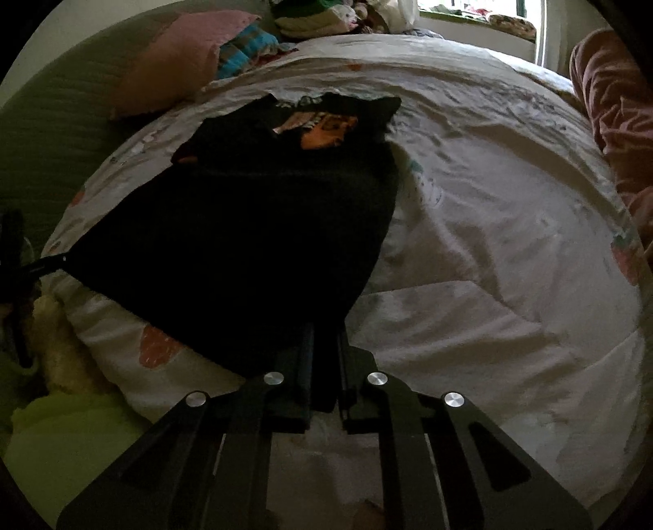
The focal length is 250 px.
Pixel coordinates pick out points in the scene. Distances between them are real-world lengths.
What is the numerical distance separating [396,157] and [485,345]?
0.21 metres

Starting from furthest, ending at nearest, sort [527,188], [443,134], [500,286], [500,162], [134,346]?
[443,134]
[500,162]
[527,188]
[134,346]
[500,286]

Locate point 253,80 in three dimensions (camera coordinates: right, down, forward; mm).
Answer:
(-215, -568, 577)

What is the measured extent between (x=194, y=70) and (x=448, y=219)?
0.87 meters

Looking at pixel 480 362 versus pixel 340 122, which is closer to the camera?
pixel 480 362

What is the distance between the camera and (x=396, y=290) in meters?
0.17

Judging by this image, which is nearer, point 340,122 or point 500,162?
point 500,162

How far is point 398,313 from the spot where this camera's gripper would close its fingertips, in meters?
0.06

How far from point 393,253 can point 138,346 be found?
0.796 feet

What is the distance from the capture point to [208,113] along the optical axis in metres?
0.50

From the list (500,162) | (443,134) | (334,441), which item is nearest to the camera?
(334,441)

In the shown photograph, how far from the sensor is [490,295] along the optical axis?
6.01 inches

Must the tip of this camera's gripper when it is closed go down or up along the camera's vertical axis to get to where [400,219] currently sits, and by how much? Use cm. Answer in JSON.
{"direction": "up", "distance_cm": 7.6}

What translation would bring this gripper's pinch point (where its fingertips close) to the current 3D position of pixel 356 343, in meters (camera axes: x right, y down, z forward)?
(0.020, 0.013, 0.028)

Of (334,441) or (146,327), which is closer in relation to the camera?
(334,441)

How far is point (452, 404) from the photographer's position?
6.3 centimetres

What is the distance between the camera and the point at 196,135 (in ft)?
1.31

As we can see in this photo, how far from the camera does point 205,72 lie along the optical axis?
556 millimetres

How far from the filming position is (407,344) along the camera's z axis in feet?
0.49

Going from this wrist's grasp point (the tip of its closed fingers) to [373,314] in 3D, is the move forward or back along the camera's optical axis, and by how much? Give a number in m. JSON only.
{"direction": "forward", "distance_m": 0.036}

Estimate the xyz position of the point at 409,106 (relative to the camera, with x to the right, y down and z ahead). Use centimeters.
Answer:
(14.5, -27.6, 34.5)

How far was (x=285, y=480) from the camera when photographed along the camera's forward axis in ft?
0.37

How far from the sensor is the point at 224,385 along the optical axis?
0.499 feet

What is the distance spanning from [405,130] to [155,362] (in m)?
0.41

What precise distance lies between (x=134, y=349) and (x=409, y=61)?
3.009 ft

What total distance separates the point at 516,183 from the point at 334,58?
2.162ft

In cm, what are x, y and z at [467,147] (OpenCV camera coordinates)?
(18.8, -15.7, 26.2)
